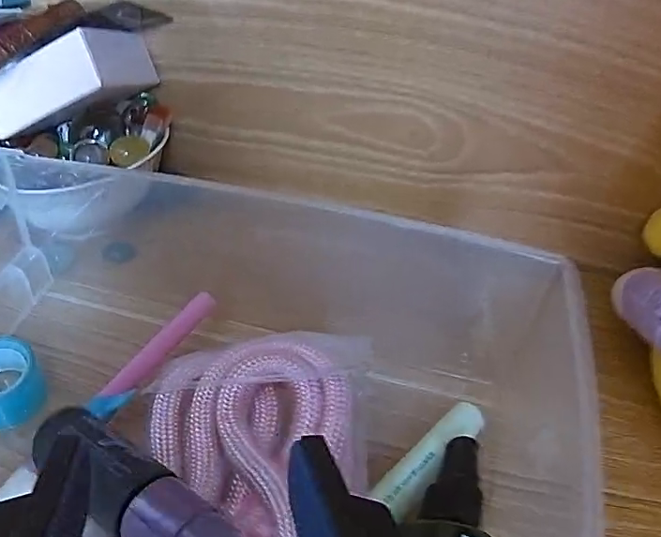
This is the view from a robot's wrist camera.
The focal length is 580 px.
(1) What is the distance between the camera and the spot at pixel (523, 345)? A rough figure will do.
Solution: It's 24 cm away.
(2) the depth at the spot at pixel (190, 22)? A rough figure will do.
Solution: Approximately 30 cm.
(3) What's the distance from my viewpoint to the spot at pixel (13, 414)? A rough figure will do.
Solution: That's 20 cm.
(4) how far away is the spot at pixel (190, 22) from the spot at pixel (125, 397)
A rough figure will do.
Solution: My estimate is 21 cm.
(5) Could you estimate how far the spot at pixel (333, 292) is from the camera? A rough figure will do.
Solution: It's roughly 24 cm from the lens.
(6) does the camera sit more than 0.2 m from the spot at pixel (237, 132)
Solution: Yes.
